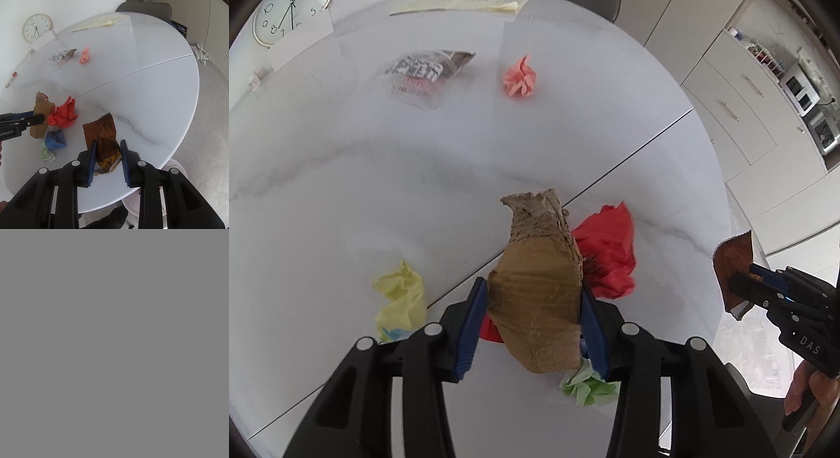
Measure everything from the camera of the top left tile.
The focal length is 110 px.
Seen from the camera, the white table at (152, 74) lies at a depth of 22.2 cm.
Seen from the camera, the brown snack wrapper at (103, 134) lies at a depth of 12.5 cm.
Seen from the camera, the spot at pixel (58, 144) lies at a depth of 17.3 cm.
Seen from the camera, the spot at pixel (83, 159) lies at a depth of 8.3 cm.
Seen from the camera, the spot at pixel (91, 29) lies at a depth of 43.1 cm.
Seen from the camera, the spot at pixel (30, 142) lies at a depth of 21.9 cm.
